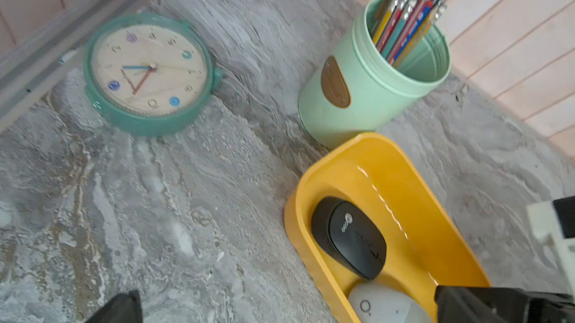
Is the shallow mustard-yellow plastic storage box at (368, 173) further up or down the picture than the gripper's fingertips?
In the picture, the shallow mustard-yellow plastic storage box at (368, 173) appears further up.
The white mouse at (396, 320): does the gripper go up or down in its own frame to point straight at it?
You'd move down.
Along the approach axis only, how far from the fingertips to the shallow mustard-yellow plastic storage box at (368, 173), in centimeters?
27.4 centimeters or so.
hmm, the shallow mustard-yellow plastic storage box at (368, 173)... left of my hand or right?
Right, judging by the image.
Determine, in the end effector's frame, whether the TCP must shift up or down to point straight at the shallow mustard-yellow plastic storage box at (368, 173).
Shift down.
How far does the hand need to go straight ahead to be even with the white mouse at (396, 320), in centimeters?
13.2 centimeters forward.
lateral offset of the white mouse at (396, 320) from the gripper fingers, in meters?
0.106 meters right, approximately.
